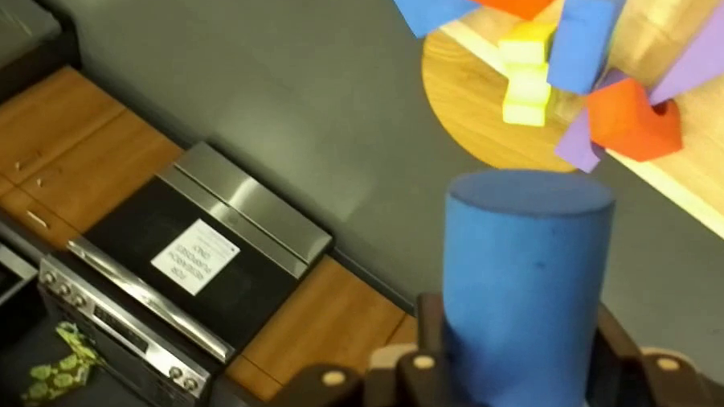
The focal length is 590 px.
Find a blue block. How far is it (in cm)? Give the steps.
Location: (528, 303)
Edges: (444, 311), (594, 326)
Size in pixels = sqrt((594 - 444)^2 + (326 - 311)^2) = 151 px
Real size ≈ 3.6 cm
Distance = focal length * real size / size in pixels = 590 * 3.6 / 151 = 14.1 cm
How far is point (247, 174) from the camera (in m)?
2.786
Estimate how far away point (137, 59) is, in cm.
257.4
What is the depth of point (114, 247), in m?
2.460
